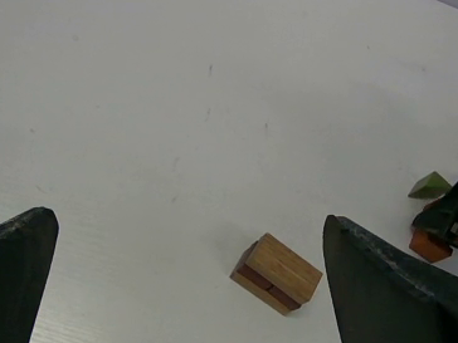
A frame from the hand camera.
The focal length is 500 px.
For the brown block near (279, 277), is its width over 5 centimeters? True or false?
True

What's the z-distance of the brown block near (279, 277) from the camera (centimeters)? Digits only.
40.1

